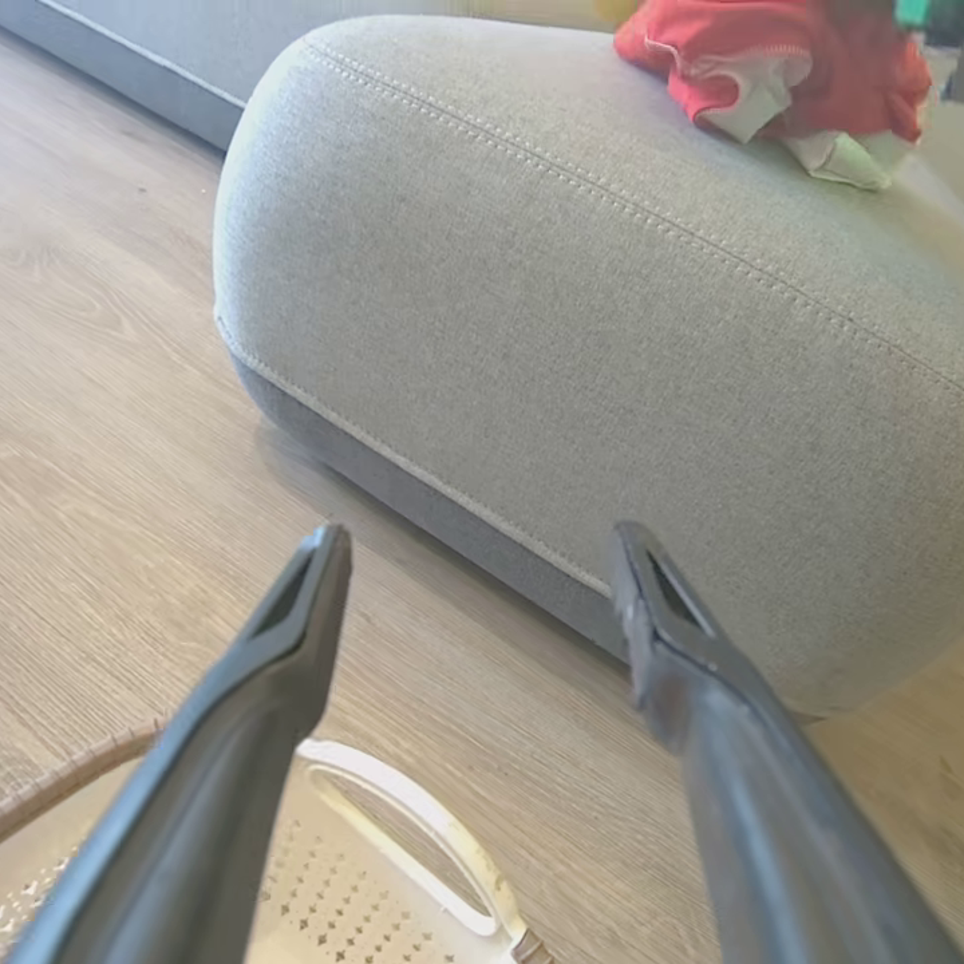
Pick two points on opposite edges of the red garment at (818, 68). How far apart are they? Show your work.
Physical size: about 17.3 cm
Endpoints: (634, 63), (928, 72)
Size in pixels = sqrt((928 - 634)^2 + (72 - 63)^2) = 294 px
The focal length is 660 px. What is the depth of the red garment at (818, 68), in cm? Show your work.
Depth = focal length * physical size / size in pixels = 660 * 17.3 / 294 = 38.8 cm
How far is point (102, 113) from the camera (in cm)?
95.6
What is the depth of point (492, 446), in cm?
42.7
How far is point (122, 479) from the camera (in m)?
0.52
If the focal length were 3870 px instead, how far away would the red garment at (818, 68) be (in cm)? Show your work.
Depth = focal length * physical size / size in pixels = 3870 * 17.3 / 294 = 227.7 cm
